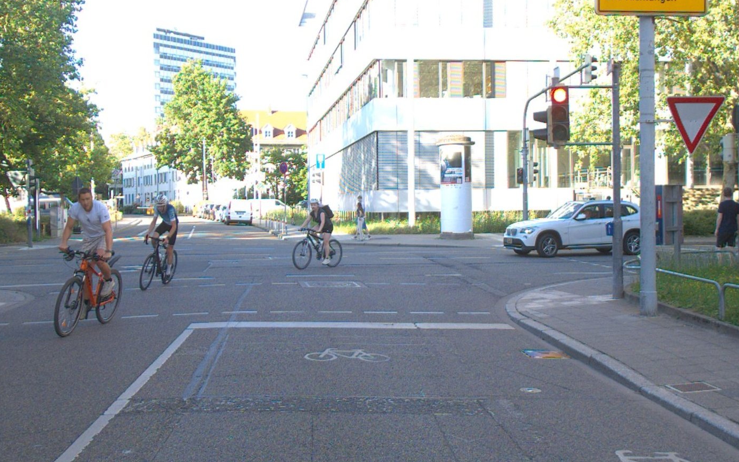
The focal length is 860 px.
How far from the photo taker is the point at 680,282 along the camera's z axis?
42.9 feet

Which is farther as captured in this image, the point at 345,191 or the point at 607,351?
the point at 345,191

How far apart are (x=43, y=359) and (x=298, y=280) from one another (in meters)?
8.31

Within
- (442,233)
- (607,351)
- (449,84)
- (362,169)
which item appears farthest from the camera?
(362,169)

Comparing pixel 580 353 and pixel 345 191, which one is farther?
pixel 345 191

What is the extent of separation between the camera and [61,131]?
4458 cm

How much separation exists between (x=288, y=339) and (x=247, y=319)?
69.4 inches

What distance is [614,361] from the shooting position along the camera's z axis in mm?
8673

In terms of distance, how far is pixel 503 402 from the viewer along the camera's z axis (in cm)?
708

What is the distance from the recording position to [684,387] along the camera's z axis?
24.5ft

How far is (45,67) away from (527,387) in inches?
1163

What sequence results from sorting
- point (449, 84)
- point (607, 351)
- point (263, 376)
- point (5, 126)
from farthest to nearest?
point (449, 84) > point (5, 126) > point (607, 351) > point (263, 376)

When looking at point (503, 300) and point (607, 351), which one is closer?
point (607, 351)

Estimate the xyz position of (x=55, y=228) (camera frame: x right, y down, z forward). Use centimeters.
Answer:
(-1616, -10, 4391)

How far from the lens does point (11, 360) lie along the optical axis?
924 cm

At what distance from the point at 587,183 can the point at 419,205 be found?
9.96 meters

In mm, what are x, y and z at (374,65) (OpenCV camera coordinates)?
(265, -8882, 48089)

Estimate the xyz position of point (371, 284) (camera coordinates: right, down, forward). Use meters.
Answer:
(0.02, 0.98, 16.61)

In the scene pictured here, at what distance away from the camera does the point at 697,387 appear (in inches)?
292

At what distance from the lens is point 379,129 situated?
46895 mm

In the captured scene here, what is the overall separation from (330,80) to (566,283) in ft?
186

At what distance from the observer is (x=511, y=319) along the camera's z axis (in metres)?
12.1

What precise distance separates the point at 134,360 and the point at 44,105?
99.2ft
